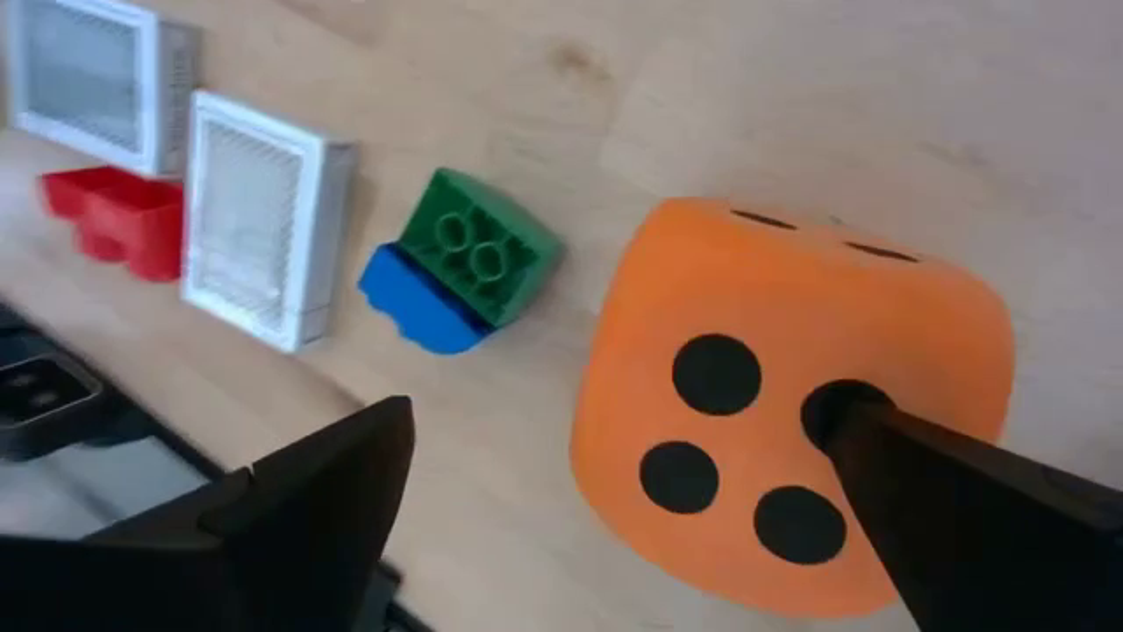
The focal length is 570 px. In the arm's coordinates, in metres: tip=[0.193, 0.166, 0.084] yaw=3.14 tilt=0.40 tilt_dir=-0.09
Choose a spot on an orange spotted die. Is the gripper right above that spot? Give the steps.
Orange spotted die: pixel (792, 404)
Going straight down, the gripper lands at: (631, 394)
Offset right in the picture ~ 0.031 m
Offset up in the picture ~ 0.004 m
Picture right, in the arm's axes = (cos(yaw), sin(yaw)) = (cos(3.14), sin(3.14)) = (-1.000, 0.002)
Picture up, in the arm's axes = (-sin(yaw), cos(yaw)) = (-0.002, -1.000)
Move = offset right * picture right + offset up * picture up = 0.031 * (-1.000, 0.002) + 0.004 * (-0.002, -1.000) = (-0.031, -0.004) m
Goal = tip + move = (0.193, 0.166) + (-0.031, -0.004) = (0.162, 0.162) m
Length of the move = sqrt((-0.031)**2 + (-0.004)**2) = 0.031 m
Lined up (within 0.02 m)? 0.031 >= 0.02, so no
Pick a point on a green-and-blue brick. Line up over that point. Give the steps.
Green-and-blue brick: pixel (453, 264)
Going straight down, the gripper lands at: (631, 394)
Offset right in the picture ~ -0.079 m
Offset up in the picture ~ 0.008 m
Picture right, in the arm's axes = (cos(yaw), sin(yaw)) = (cos(3.14), sin(3.14)) = (-1.000, 0.002)
Picture up, in the arm's axes = (-sin(yaw), cos(yaw)) = (-0.002, -1.000)
Move = offset right * picture right + offset up * picture up = -0.079 * (-1.000, 0.002) + 0.008 * (-0.002, -1.000) = (0.079, -0.008) m
Goal = tip + move = (0.193, 0.166) + (0.079, -0.008) = (0.272, 0.158) m
Length of the move = sqrt(0.079**2 + (-0.008)**2) = 0.079 m
Lined up to begin with (within 0.02 m)? 0.079 >= 0.02, so no
